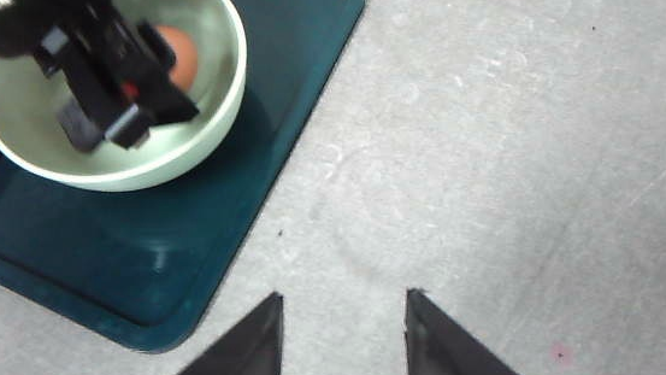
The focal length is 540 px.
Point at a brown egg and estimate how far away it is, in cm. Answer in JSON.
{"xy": [183, 71], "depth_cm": 30.6}
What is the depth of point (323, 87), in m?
0.339
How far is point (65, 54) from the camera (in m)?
0.229
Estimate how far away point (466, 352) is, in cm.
9.4
